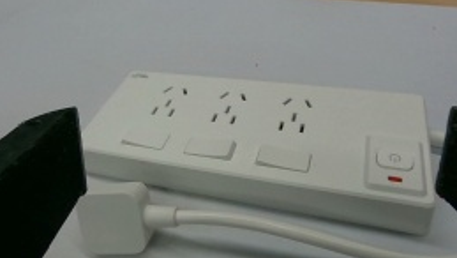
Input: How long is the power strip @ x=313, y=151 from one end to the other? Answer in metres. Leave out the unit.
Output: 0.209
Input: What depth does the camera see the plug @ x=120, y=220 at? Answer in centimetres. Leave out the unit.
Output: 19.7
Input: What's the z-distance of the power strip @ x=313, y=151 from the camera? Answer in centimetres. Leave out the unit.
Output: 21.7
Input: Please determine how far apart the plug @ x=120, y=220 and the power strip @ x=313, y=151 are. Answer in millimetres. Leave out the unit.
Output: 110
